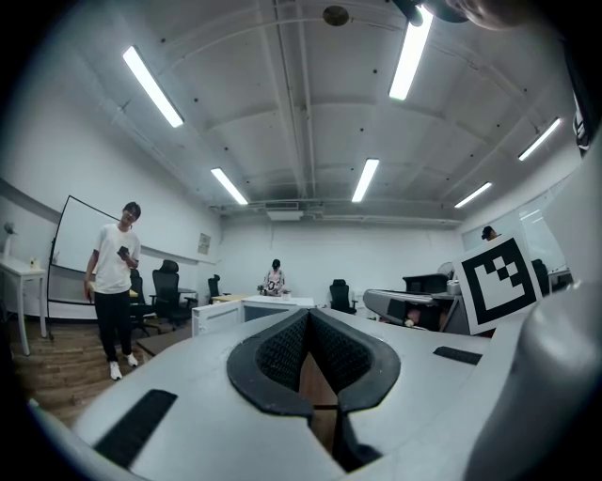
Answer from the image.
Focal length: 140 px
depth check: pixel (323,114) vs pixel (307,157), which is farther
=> Pixel (307,157)
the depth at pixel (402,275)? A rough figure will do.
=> 3.7 m
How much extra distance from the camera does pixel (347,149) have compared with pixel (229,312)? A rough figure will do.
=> 2.0 m
